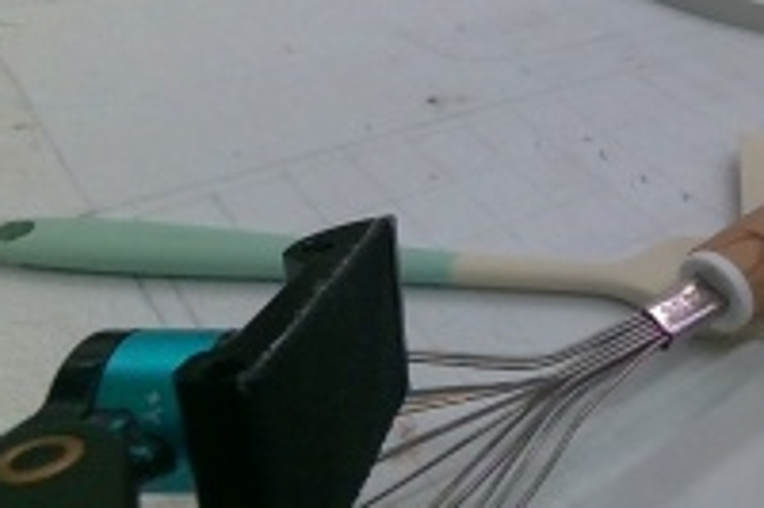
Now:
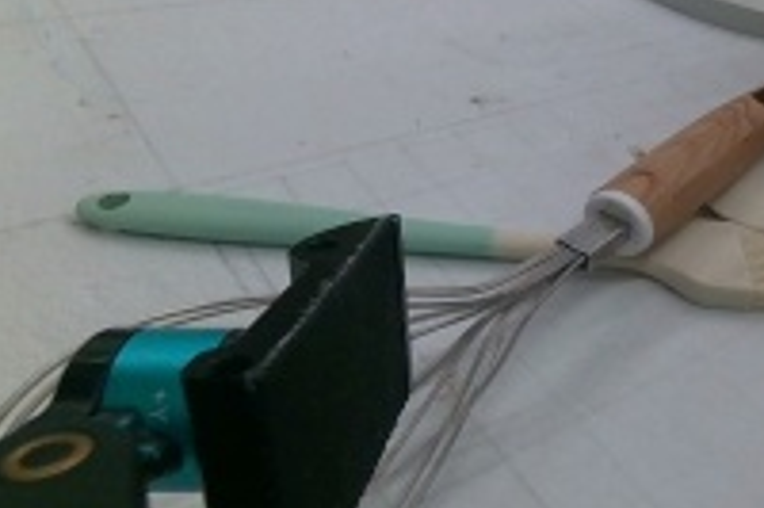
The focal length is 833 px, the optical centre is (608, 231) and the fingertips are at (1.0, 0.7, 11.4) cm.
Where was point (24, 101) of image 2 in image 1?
out of view
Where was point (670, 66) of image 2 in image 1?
[642, 59]
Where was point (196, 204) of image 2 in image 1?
[113, 231]
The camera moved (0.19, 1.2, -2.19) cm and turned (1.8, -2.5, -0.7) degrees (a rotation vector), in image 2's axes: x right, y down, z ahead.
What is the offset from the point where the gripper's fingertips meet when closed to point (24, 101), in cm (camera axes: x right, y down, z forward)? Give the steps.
In image 1: out of view, so can't triangulate
Depth by eye ≈ 25.5 cm
Right of the camera ≈ -18.1 cm
Down from the camera ≈ -4.0 cm
From the fingertips = (right, down, depth) − fingertips = (-18.1, -4.0, 25.5) − (1.0, 0.7, 11.4) = (-19.1, -4.7, 14.1) cm
Between the fingers? no
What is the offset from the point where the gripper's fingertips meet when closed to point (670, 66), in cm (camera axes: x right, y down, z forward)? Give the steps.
In image 1: (642, 59)
Lens distortion: small
With the camera's turn undone = (642, 59) rotated by (-1.8, 2.5, 0.7) degrees = (680, 86)
Shift in y = 86 − 66 = 20 px
Pixels from centre = 86 − 231 = -145 px
Depth = (focal length × move down − pixels from centre × move ahead) / shift = (833 × 1.2 − (-145) × (-2.19)) / 20 = (999.6 − 317.55) / 20 = 682.05 / 20 = 34.1 cm
Right of the camera = (x − centre x) × depth / focal length = (670 − 608) × 34.1 / 833 = 2.5 cm
Down from the camera = (y − centre y) × depth / focal length = (66 − 231) × 34.1 / 833 = -6.8 cm
From the fingertips = (right, down, depth) − fingertips = (2.5, -6.8, 34.1) − (1.0, 0.7, 11.4) = (1.5, -7.5, 22.7) cm
Between the fingers? no
